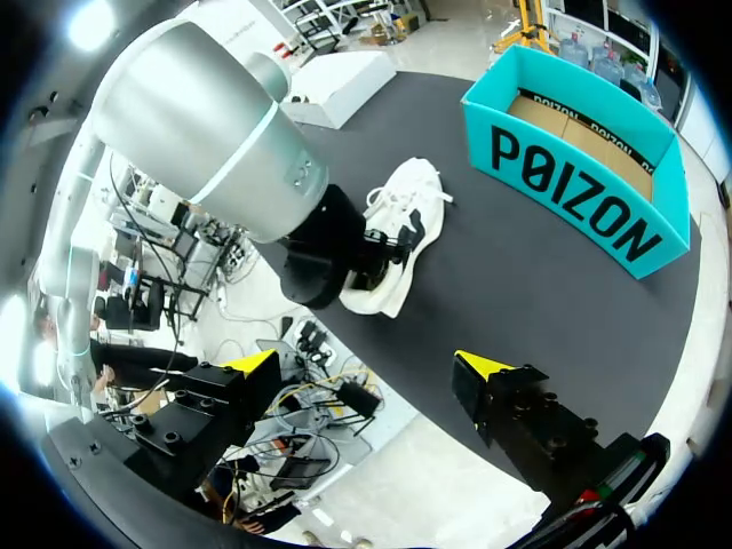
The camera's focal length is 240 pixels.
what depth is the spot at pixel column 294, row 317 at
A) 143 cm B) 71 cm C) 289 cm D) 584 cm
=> A)
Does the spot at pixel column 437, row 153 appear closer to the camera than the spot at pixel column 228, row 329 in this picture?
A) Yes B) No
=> A)
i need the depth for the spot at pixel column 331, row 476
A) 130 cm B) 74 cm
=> B)
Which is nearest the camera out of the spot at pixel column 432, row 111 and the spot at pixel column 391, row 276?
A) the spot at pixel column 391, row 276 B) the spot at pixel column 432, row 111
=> A)
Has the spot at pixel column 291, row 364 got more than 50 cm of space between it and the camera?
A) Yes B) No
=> A)
